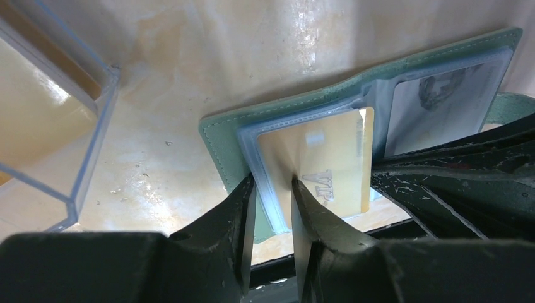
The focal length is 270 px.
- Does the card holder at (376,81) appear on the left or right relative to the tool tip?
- right
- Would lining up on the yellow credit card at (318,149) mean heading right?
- yes
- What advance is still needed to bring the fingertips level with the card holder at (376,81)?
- 0.025 meters
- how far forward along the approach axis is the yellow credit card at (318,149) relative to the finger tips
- 0.007 meters
